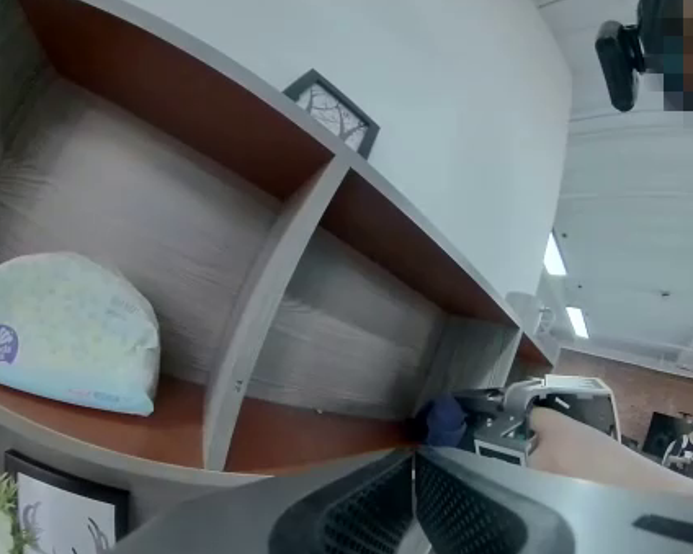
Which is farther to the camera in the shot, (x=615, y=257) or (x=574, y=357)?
(x=574, y=357)

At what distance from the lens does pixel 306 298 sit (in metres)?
0.29

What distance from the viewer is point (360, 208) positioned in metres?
0.20

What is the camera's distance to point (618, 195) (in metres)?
1.09

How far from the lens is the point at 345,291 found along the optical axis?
1.023ft

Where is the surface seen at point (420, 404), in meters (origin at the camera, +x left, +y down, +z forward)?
(-0.117, 0.213, 0.360)

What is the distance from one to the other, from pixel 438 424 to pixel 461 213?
340 mm

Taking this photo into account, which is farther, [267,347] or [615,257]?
[615,257]

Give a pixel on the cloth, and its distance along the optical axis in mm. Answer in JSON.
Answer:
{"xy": [447, 422], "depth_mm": 224}

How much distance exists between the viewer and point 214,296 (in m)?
0.24

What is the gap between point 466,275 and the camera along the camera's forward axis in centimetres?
22.2

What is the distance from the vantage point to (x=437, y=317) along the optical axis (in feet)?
1.25

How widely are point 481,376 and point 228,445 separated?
0.32 metres

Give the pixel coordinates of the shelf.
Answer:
(268, 327)

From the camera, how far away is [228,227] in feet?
0.81

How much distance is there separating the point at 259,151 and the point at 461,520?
0.25 metres

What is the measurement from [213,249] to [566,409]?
1.224 feet

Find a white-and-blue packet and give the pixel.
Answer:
[64,330]

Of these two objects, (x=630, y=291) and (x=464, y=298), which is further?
(x=630, y=291)

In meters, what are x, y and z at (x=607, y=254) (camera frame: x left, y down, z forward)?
(-2.392, -0.349, 1.524)
